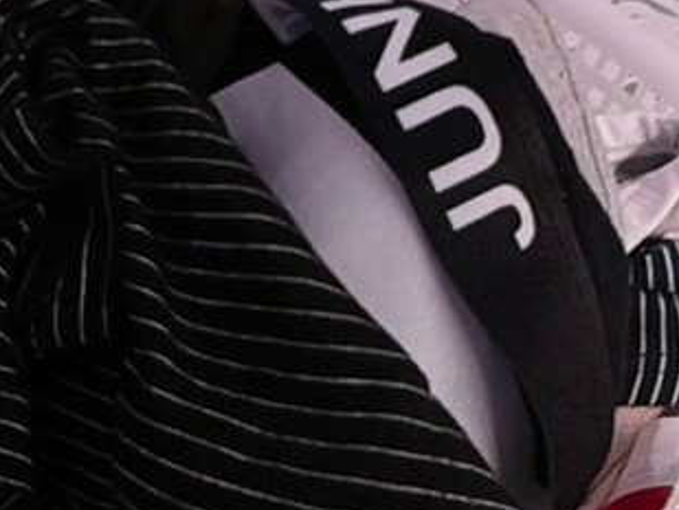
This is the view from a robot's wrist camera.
What's the additional depth of the spot at pixel (363, 1) compared with the spot at pixel (183, 300)?
Answer:
0.9 inches.
What's the additional depth of the spot at pixel (295, 67) compared with the spot at pixel (212, 308)?
(1) 1.7 inches
(2) 3.3 inches
Answer:
1
Is the spot at pixel (425, 119) more distant from the camera than 2.2 inches?
(1) Yes
(2) No
Answer:
1
Estimate the true distance between the spot at pixel (183, 300) and the spot at pixel (104, 170).
(1) 1.9 inches
(2) 1.1 inches
Answer:
2
